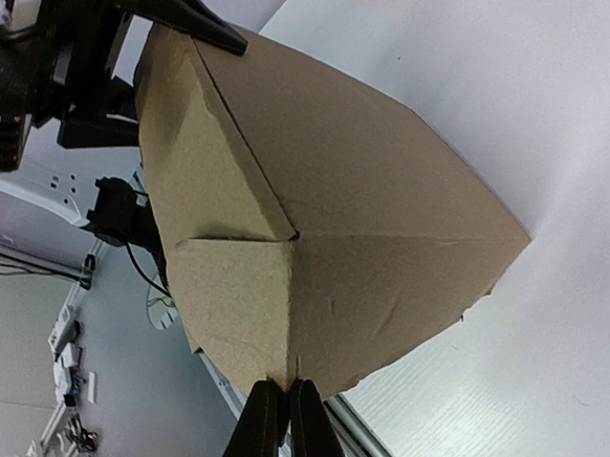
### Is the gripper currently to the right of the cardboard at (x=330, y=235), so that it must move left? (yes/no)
no

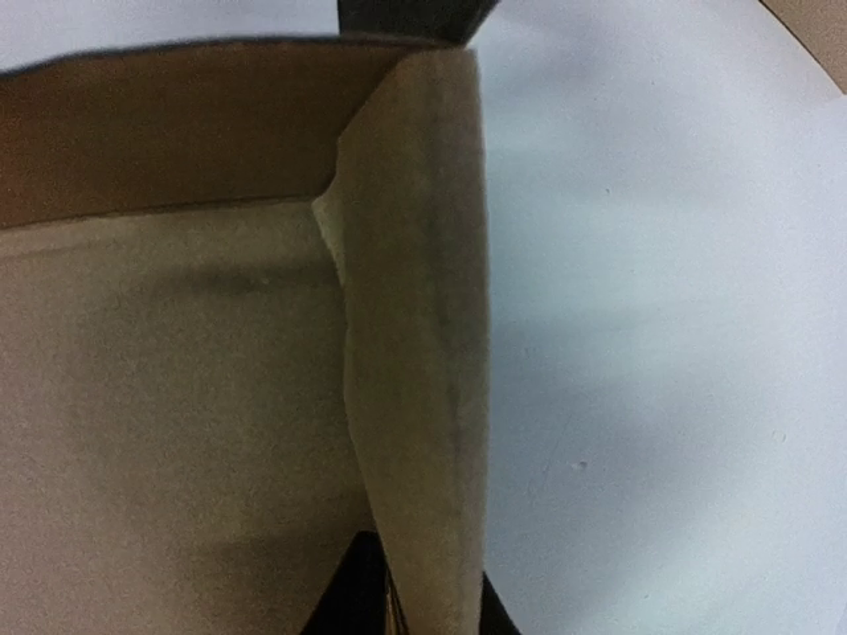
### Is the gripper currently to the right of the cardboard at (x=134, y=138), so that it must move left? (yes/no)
yes

